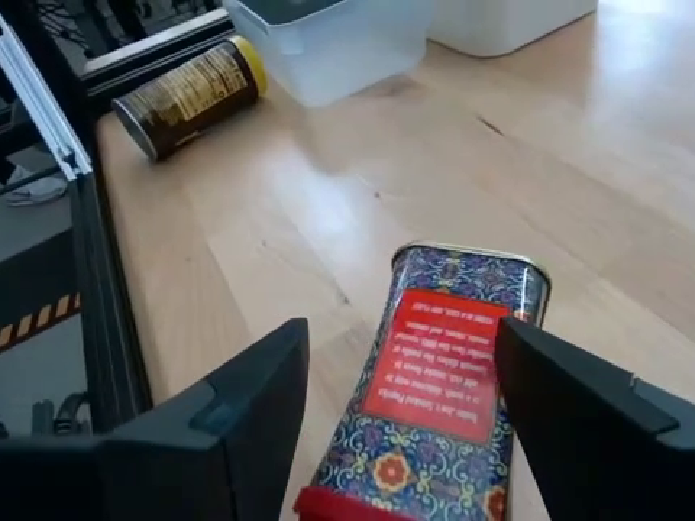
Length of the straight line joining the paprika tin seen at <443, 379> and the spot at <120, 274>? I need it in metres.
0.233 metres
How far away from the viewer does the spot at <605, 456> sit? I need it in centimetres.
7.0 centimetres
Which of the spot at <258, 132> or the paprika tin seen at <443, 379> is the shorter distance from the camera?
the paprika tin seen at <443, 379>
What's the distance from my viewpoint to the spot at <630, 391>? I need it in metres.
0.069 metres
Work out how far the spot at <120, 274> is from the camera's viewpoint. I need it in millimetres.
280 millimetres
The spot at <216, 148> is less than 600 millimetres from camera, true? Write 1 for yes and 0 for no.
1
